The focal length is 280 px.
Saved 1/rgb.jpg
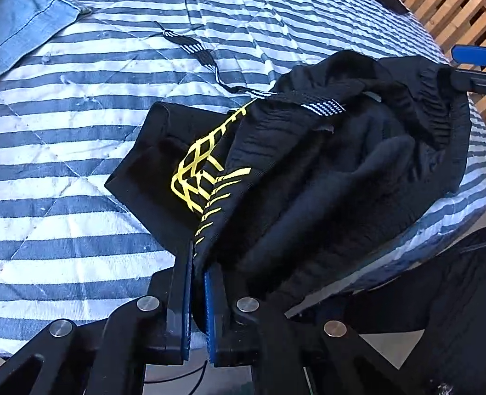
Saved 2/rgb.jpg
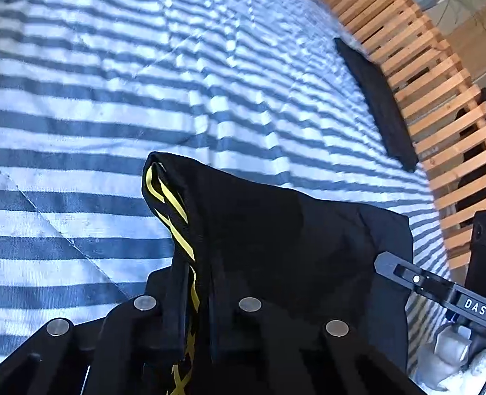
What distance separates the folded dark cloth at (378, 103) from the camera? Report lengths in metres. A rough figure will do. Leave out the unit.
0.49
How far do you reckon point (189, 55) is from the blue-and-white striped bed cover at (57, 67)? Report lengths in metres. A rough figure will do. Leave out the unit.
0.11
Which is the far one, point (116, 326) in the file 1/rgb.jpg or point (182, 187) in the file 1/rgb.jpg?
point (182, 187) in the file 1/rgb.jpg
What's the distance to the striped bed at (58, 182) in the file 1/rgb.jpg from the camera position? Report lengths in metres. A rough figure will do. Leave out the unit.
0.12
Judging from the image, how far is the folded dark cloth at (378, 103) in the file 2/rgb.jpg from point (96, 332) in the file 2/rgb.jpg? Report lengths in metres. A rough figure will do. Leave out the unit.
0.57
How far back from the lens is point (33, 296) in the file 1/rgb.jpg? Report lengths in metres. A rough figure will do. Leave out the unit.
0.10
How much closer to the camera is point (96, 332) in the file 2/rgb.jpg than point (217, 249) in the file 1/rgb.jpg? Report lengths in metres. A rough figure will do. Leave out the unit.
0.04
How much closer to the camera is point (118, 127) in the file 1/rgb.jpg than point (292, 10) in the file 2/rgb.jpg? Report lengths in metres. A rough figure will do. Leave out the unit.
0.30
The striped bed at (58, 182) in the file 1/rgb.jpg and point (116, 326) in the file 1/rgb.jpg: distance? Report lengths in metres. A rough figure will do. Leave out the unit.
0.10
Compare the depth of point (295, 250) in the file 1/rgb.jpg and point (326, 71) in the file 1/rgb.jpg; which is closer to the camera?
point (295, 250) in the file 1/rgb.jpg
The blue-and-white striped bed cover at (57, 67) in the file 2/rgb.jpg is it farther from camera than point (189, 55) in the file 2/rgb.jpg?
Nope
